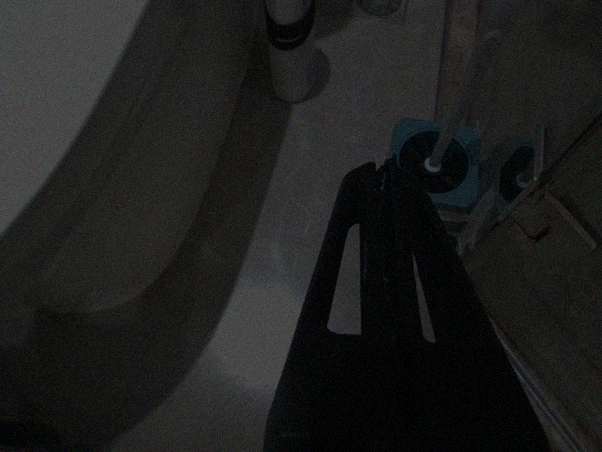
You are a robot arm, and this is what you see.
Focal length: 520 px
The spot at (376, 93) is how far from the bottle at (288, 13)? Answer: 22.6 cm
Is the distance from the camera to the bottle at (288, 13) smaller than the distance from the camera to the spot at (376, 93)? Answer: yes
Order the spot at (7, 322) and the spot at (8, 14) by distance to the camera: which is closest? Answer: the spot at (8, 14)
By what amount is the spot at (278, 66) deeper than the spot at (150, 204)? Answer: 11.6 cm
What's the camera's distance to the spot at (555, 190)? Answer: 37.8 cm
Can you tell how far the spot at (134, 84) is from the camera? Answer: 39.3 cm
